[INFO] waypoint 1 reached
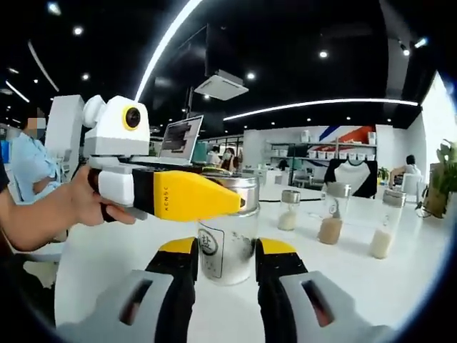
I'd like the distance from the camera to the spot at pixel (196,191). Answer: The camera is 0.08 m from the spot at pixel (196,191).
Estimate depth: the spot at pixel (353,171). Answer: 0.81 m or so.
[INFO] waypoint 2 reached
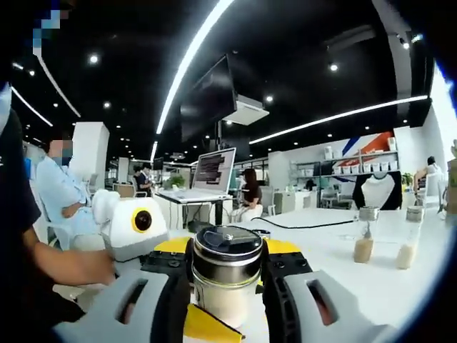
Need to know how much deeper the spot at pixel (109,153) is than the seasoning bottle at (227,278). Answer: I'd say 4.73 m.
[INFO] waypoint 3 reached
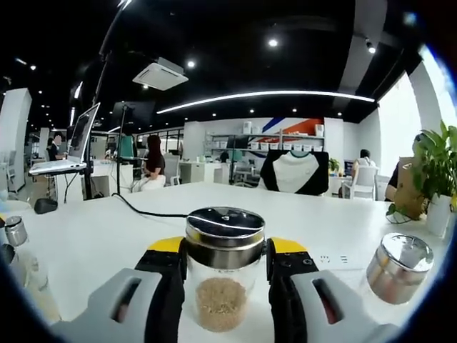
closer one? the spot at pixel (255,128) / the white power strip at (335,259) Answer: The white power strip at (335,259) is closest.
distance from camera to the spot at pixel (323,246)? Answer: The depth is 0.23 m.
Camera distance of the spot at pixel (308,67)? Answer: Maybe 2.22 m.
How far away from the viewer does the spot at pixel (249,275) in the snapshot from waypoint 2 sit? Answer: Approximately 0.08 m.
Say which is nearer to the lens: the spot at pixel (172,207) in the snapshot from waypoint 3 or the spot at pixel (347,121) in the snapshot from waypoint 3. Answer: It's the spot at pixel (172,207) in the snapshot from waypoint 3.
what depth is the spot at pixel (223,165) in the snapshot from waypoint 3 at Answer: Estimated at 4.05 m.
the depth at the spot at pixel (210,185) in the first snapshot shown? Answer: 0.08 m or so.
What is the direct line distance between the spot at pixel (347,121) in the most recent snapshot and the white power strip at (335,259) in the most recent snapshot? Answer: The distance is about 5.28 m.
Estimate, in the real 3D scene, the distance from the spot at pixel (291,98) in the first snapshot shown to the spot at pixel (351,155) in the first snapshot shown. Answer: roughly 2.55 m
